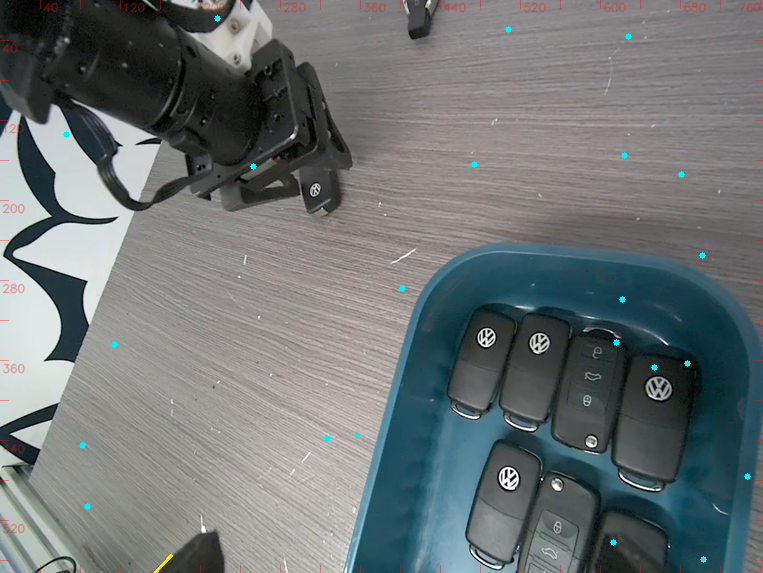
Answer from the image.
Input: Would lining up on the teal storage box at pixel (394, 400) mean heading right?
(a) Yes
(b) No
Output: (b)
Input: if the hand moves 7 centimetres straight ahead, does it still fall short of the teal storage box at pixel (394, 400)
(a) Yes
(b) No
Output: (a)
